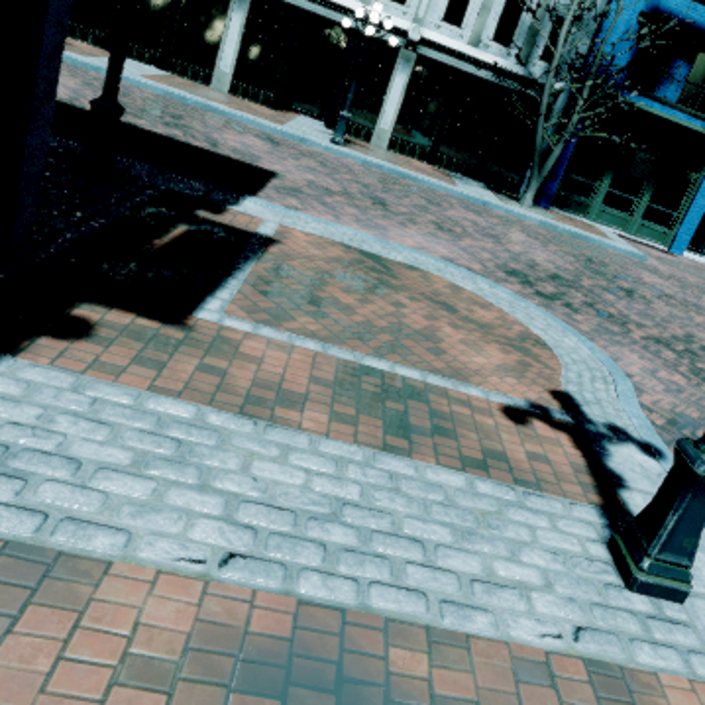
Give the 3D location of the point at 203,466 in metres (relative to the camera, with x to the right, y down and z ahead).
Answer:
(-0.75, 0.57, 3.48)

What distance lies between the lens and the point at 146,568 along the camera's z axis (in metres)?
2.84

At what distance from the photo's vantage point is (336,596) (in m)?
2.94

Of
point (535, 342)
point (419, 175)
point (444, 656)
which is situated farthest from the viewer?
point (419, 175)

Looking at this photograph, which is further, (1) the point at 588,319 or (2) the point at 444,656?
(1) the point at 588,319

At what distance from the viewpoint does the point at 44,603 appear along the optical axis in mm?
2602

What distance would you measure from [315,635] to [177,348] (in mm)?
2385

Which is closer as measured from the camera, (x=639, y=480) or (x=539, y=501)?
(x=539, y=501)

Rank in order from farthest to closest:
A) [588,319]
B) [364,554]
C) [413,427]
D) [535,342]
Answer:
[588,319]
[535,342]
[413,427]
[364,554]

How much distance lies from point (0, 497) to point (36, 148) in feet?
9.07

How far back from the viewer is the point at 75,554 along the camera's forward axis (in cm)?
283

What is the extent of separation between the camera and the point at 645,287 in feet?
42.5

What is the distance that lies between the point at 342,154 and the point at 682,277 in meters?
9.78

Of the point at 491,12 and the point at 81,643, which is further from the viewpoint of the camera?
the point at 491,12

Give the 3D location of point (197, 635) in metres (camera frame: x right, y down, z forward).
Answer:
(-0.57, 1.07, 2.64)

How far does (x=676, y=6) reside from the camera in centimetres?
1677

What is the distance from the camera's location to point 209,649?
2598mm

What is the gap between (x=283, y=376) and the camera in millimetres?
4623

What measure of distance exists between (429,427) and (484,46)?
1701 cm

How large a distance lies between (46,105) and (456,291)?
512 cm

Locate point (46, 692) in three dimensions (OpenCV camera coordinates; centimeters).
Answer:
(-97, 109, 232)

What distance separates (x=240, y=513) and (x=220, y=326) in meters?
2.09

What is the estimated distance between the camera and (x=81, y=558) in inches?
111
